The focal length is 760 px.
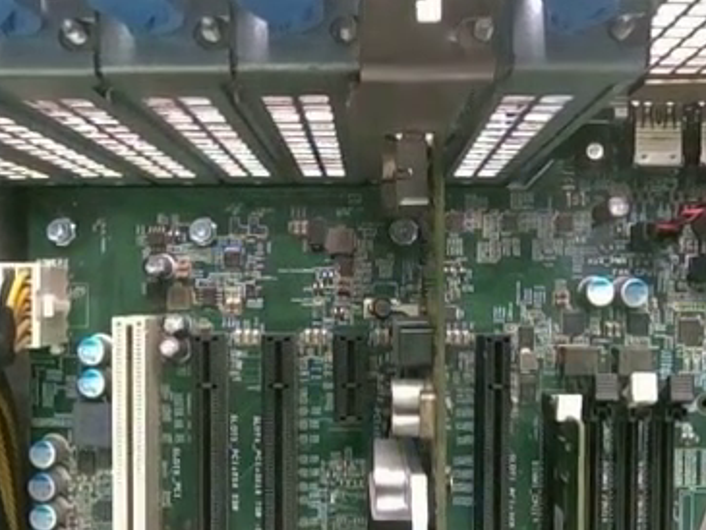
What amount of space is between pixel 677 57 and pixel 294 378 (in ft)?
0.42

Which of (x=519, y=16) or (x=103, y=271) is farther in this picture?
(x=103, y=271)

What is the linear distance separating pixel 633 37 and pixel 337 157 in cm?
8.5

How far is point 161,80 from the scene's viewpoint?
12.0 centimetres

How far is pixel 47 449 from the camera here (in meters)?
0.21

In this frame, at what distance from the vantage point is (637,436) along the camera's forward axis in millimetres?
211

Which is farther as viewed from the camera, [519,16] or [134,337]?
[134,337]

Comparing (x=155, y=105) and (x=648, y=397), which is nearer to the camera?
(x=155, y=105)

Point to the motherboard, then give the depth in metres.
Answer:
[329, 323], 0.222 metres

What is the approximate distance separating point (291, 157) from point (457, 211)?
0.06m

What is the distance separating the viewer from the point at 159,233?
22.5 centimetres

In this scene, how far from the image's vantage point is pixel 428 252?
212 millimetres

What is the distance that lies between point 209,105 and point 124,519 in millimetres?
127

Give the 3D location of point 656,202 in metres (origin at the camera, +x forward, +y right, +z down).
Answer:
(0.219, 0.088, -0.018)

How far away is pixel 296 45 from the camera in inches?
4.51

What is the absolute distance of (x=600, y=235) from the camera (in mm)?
221

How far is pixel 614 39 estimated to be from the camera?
0.371ft

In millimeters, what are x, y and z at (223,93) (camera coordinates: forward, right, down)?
(127, -21, -28)
